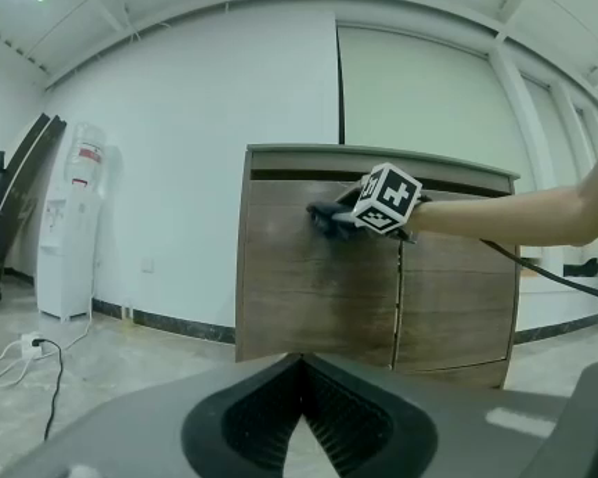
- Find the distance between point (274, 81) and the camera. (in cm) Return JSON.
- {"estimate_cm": 112}
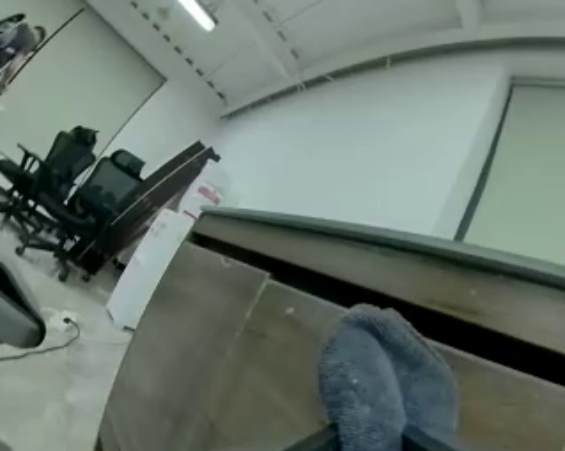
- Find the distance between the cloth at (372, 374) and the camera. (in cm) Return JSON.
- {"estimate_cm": 9}
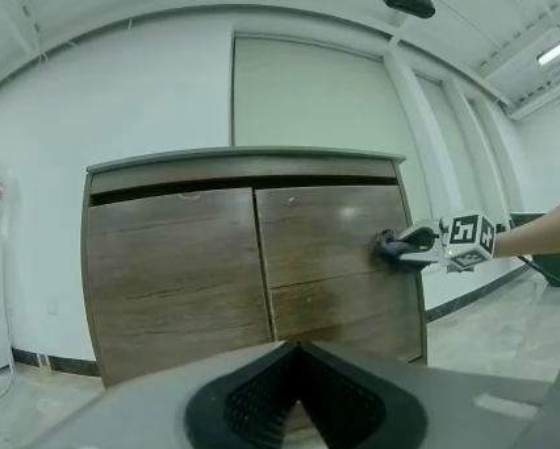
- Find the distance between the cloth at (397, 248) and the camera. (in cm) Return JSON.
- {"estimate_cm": 37}
